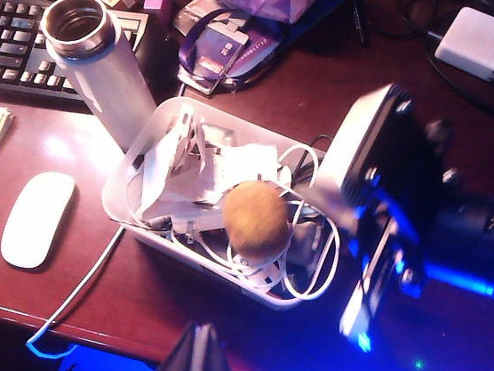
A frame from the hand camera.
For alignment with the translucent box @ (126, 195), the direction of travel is left.
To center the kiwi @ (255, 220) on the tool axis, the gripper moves 2.0 centimeters to the right and 13.2 centimeters down.
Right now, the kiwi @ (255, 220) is 26.1 centimeters from the gripper tips.
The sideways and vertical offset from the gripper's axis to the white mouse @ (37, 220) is 22.9 centimeters to the left and 20.0 centimeters down.
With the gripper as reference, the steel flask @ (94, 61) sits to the left.
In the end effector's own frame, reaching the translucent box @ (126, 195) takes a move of 11.2 centimeters to the left, 14.9 centimeters down and 29.0 centimeters forward.
